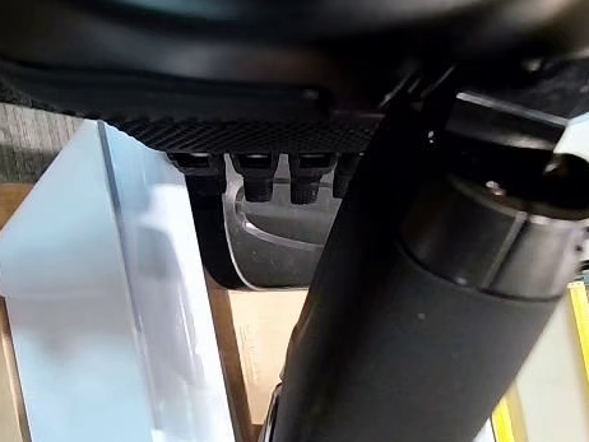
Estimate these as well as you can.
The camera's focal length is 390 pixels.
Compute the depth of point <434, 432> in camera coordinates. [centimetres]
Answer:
Point <434, 432> sits about 6.7 centimetres away.
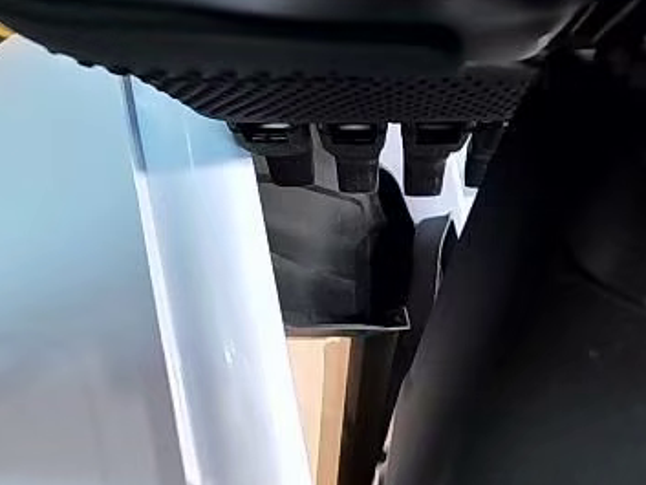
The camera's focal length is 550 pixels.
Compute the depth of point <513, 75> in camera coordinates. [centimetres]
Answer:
Point <513, 75> sits about 7.9 centimetres away.
